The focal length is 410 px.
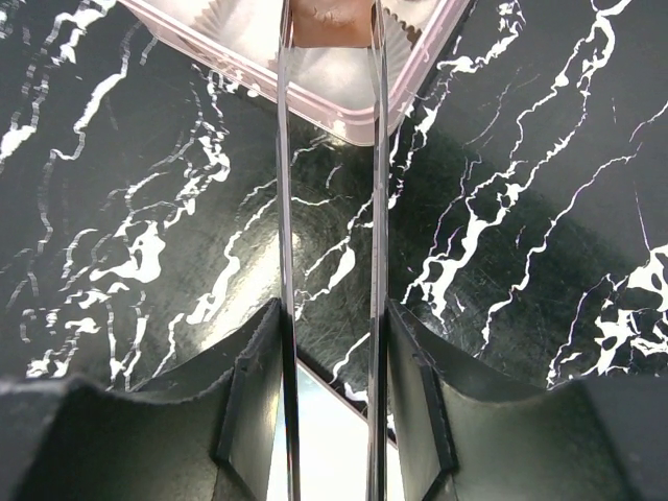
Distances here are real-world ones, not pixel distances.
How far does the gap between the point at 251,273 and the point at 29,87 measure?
201 mm

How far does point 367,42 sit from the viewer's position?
14.7 cm

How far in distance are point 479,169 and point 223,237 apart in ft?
0.529

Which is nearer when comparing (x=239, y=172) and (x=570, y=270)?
(x=570, y=270)

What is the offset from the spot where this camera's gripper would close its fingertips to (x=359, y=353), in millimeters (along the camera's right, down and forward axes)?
(15, 40, 99)

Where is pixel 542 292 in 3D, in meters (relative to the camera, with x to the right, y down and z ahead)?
(0.118, 0.022, 0.235)

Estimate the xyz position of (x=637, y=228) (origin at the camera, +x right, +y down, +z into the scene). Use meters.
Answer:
(0.169, -0.015, 0.229)

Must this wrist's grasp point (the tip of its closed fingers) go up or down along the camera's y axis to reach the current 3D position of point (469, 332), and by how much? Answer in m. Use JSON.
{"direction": "down", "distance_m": 0.026}

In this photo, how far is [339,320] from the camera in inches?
9.84

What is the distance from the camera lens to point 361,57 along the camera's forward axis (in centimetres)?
23.8

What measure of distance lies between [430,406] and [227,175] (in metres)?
0.217

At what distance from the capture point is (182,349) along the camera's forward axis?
262 millimetres

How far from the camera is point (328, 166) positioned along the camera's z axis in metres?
0.250

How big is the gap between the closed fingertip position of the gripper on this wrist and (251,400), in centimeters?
6.2

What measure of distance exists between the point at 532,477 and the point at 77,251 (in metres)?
0.301

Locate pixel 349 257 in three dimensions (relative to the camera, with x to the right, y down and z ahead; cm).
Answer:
(0.7, 0.1, 24.9)

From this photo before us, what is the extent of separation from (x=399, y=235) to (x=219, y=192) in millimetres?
116

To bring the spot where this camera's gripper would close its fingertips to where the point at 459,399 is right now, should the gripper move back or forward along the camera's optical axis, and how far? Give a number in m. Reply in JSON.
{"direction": "back", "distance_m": 0.090}

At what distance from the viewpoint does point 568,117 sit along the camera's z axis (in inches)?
9.17

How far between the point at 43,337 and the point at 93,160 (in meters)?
0.125

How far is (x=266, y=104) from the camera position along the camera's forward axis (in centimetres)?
25.5

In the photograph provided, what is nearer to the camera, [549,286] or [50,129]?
[549,286]

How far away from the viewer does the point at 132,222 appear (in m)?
0.266

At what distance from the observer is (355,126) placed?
0.716 feet
